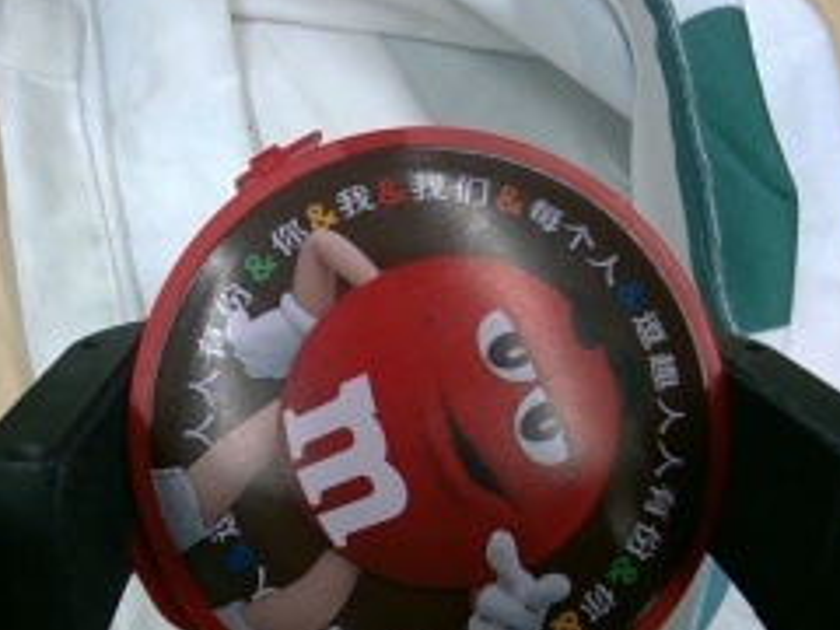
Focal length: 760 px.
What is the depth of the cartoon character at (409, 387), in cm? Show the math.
True size ≈ 4.0 cm
Edges: (334, 618), (452, 255)
Size in the image = √((452 - 334)² + (618 - 255)²) = 382 px
Distance = focal length · true size / size in the image = 760 · 4.0 / 382 = 8.0 cm
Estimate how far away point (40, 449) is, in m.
0.065
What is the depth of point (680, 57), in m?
0.188
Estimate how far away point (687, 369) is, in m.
0.082
